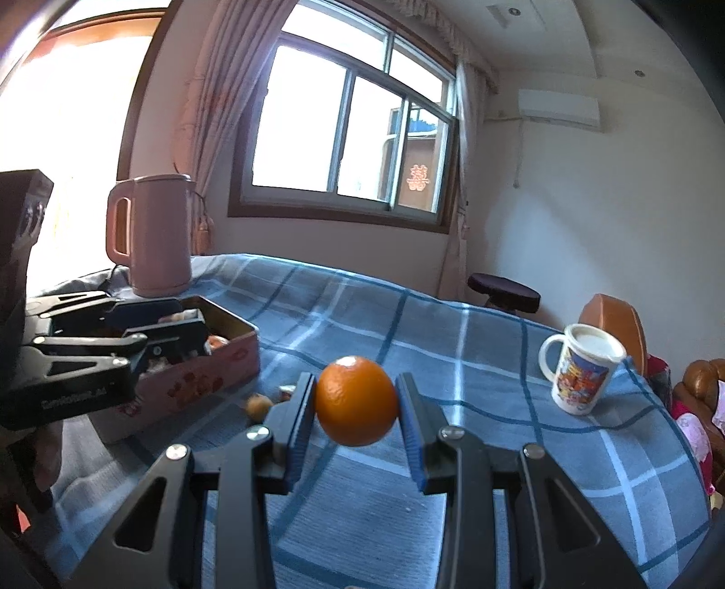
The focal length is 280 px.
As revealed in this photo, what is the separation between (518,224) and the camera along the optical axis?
6.802 feet

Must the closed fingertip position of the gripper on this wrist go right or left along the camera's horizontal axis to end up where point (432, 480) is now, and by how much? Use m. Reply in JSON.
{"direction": "right", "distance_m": 0.020}

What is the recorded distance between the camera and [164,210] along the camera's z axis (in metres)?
0.39

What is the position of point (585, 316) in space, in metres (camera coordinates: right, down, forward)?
(1.392, 0.040, 1.241)

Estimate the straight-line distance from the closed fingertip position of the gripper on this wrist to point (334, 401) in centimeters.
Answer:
2.8

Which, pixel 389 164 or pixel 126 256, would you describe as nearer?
pixel 126 256

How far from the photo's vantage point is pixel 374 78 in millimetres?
1330

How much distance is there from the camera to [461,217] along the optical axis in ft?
7.33

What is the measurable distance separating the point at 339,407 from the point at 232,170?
50.54 inches

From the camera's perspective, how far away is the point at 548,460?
0.186 ft

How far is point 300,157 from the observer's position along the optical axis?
4.407 feet

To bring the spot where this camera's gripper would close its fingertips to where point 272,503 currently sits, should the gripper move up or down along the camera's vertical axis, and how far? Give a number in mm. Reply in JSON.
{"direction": "down", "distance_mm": 93}

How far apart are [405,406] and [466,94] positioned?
2549mm

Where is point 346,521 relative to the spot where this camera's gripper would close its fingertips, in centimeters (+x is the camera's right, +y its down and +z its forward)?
(-0.6, 10.2, 1.4)

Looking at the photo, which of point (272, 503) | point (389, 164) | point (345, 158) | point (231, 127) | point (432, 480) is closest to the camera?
point (432, 480)

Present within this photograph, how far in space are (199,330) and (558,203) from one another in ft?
8.44

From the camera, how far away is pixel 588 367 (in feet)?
0.77

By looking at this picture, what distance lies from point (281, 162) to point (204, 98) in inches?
23.22

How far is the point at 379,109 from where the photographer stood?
152.3cm

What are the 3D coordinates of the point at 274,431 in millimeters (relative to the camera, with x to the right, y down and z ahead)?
(-25, 39, 80)

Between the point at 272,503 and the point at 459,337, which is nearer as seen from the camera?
the point at 272,503

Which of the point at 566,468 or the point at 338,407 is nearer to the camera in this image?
the point at 338,407

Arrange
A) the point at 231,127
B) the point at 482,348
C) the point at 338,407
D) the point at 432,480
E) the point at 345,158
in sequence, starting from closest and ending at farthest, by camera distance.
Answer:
the point at 432,480 < the point at 338,407 < the point at 482,348 < the point at 231,127 < the point at 345,158

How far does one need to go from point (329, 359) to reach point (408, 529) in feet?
0.72

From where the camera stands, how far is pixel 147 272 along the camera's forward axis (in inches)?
15.97

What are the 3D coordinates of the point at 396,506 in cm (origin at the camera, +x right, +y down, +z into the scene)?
(3.0, 13.8, 15.8)
